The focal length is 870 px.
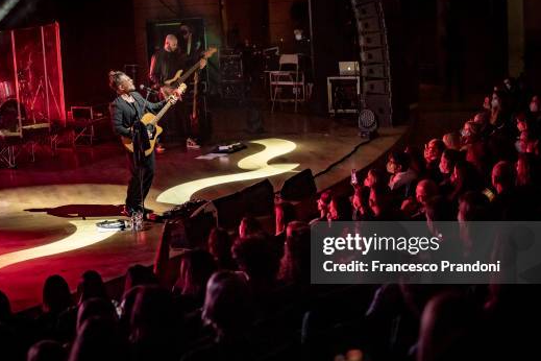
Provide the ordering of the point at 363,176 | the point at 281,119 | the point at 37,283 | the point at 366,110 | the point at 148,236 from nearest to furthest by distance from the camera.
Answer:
the point at 37,283 → the point at 148,236 → the point at 363,176 → the point at 366,110 → the point at 281,119

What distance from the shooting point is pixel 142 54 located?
18.9 m

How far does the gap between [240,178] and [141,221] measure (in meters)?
2.26

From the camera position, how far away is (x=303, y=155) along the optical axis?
12074 millimetres

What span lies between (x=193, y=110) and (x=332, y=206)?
8.06 m

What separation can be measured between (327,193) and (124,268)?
6.61 feet

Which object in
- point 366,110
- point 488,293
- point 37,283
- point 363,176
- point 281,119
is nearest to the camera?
point 488,293

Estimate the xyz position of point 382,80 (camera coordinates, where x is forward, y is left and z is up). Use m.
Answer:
(14.24, -1.82, 1.63)

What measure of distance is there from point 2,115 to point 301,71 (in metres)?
5.96

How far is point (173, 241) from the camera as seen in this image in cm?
762

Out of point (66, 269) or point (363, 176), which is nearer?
point (66, 269)

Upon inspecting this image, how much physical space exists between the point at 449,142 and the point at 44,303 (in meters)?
4.58

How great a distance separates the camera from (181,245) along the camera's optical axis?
24.9ft

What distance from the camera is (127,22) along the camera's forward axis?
18821mm

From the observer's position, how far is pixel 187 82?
14.9m

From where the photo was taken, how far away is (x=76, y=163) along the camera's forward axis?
12.5 m

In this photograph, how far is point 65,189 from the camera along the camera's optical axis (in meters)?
10.7

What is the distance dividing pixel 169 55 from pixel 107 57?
611 centimetres

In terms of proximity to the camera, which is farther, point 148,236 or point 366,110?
point 366,110

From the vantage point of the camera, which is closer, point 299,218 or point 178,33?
point 299,218

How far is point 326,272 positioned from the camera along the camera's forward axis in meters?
4.91

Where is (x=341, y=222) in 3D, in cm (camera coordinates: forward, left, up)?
(565, -46, -27)

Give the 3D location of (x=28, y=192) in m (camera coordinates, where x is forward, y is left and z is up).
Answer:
(10.61, 2.97, -0.15)
